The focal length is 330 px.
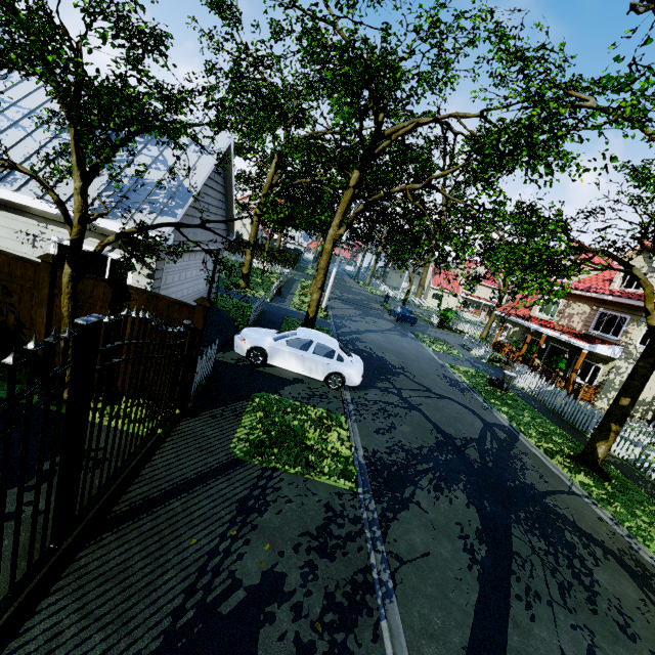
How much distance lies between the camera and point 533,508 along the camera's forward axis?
7.99 meters

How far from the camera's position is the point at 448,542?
611 cm

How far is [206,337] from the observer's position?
11141 mm

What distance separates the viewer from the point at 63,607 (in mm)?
3469

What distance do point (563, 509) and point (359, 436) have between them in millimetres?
5430

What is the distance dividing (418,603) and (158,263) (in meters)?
8.74

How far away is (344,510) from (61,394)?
195 inches

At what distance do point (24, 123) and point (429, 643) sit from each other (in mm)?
13793

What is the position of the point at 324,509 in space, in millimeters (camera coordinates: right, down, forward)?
(-47, 3302, 5953)

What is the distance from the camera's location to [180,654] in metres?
3.39

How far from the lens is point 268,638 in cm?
378

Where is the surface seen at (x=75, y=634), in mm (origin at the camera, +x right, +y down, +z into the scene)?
(-2540, 3086, 3297)

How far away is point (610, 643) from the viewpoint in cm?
510

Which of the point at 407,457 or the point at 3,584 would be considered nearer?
the point at 3,584

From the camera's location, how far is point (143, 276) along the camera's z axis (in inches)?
328

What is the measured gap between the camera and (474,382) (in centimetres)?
1741

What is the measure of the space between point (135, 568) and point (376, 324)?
22294 millimetres

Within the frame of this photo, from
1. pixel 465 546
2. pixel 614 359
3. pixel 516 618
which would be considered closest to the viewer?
pixel 516 618

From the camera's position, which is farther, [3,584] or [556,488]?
[556,488]

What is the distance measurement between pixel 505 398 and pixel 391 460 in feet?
34.3

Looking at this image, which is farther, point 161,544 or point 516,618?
point 516,618

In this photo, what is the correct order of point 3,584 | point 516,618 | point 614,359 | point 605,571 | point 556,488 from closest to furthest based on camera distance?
1. point 3,584
2. point 516,618
3. point 605,571
4. point 556,488
5. point 614,359

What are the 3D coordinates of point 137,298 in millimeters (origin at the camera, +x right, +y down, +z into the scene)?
(-3840, -590, 6625)
